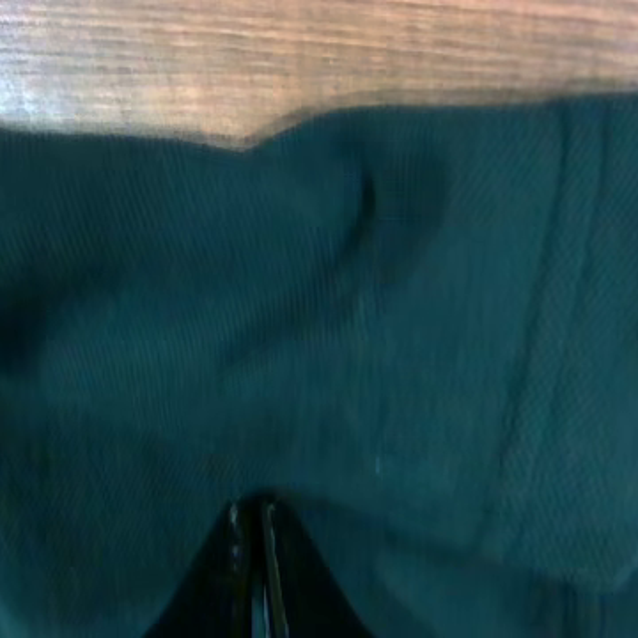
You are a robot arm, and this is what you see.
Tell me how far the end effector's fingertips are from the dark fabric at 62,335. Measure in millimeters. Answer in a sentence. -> The dark fabric at 62,335 lies roughly 47 mm from the fingertips.
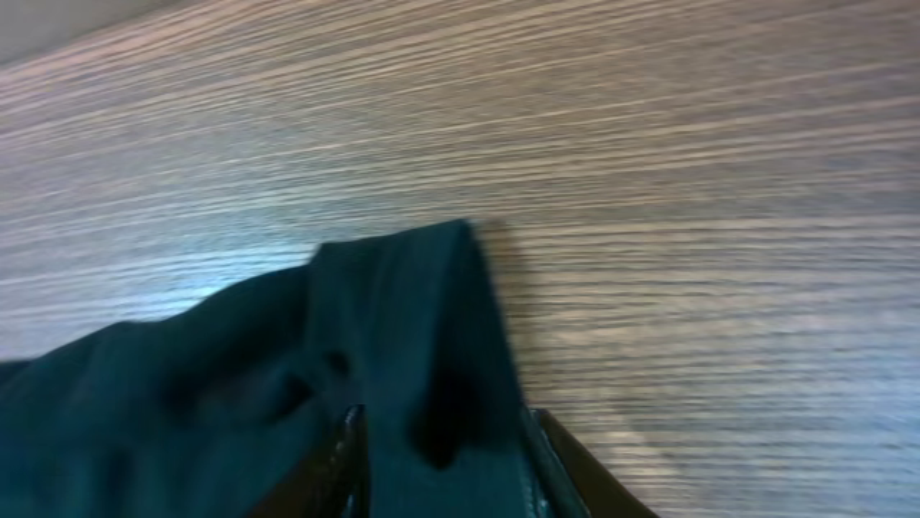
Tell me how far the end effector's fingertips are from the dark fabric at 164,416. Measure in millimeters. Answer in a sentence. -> The dark fabric at 164,416 lies roughly 120 mm from the fingertips.
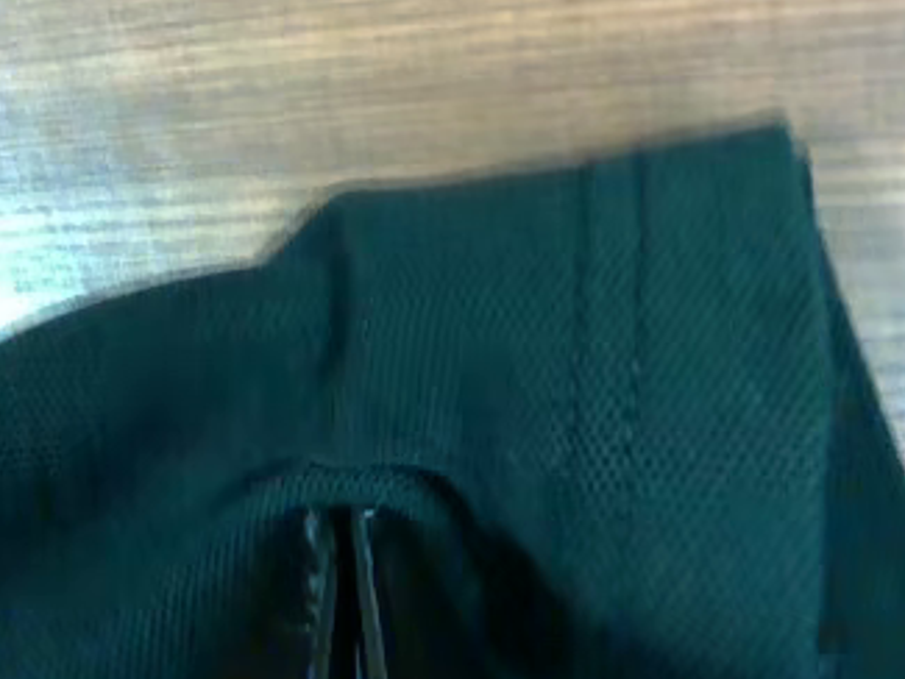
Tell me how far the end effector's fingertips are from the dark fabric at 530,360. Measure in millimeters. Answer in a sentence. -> The dark fabric at 530,360 lies roughly 26 mm from the fingertips.
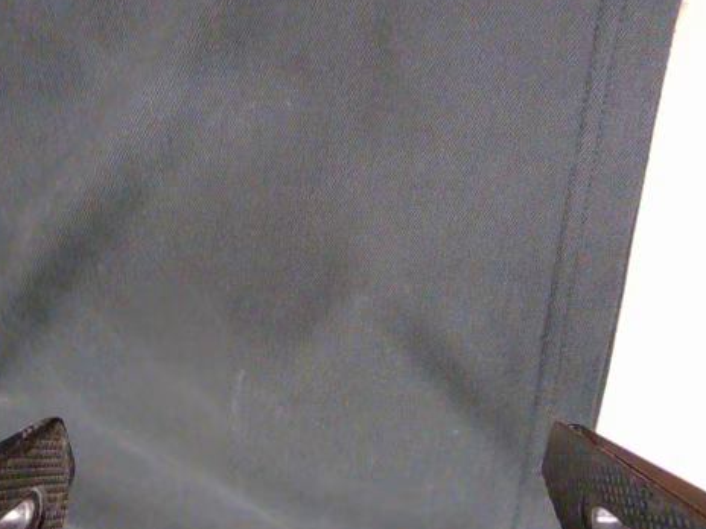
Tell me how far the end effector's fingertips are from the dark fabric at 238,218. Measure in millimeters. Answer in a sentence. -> The dark fabric at 238,218 lies roughly 99 mm from the fingertips.
